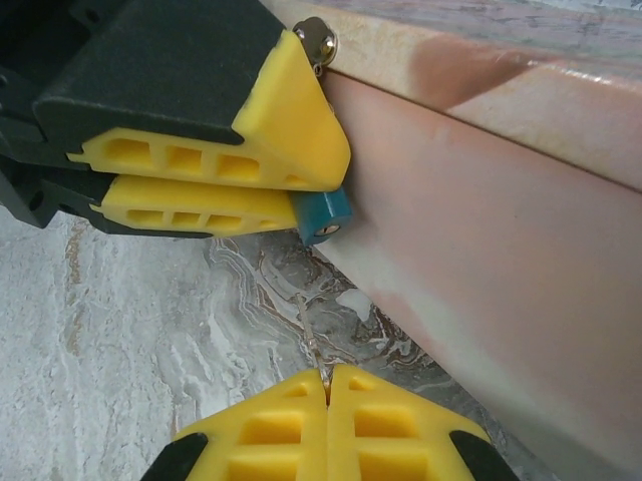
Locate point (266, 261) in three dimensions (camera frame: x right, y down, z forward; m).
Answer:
(-0.035, 0.013, 0.246)

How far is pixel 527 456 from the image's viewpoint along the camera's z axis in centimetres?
16.1

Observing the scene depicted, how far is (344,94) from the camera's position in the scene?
11.3cm

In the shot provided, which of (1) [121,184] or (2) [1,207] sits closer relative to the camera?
(1) [121,184]

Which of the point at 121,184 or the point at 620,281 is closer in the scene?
the point at 620,281

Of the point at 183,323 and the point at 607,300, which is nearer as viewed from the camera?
the point at 607,300

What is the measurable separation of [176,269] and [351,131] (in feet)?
0.584

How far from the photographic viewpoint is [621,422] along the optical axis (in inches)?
3.06

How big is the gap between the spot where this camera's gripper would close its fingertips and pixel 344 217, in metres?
0.047

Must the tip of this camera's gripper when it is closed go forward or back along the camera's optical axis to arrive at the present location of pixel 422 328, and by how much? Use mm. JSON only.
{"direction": "forward", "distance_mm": 29}

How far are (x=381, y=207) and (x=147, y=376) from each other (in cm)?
16.5

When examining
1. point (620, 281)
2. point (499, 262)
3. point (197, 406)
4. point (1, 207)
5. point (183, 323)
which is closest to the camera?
point (620, 281)

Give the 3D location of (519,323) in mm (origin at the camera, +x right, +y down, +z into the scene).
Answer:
(45, 19, 90)

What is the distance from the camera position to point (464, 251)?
9.7cm

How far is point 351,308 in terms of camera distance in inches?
8.52

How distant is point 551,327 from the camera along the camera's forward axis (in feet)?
0.272

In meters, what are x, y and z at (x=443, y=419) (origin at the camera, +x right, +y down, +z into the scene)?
(0.021, 0.031, 0.067)

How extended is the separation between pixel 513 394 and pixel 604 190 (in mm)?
58

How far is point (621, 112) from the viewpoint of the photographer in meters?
0.060

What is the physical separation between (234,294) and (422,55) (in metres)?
0.180

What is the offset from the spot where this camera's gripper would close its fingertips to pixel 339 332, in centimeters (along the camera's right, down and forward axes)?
(0.8, 1.3, 11.5)

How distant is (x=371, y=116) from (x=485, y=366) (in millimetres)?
74

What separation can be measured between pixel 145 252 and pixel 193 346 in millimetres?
87

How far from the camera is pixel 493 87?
77 millimetres

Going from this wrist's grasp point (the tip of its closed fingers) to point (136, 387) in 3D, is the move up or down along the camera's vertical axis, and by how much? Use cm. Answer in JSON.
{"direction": "down", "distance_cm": 4.2}

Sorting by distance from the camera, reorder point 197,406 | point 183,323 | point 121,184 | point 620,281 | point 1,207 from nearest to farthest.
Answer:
point 620,281 → point 121,184 → point 197,406 → point 183,323 → point 1,207

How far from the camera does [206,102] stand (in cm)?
8.1
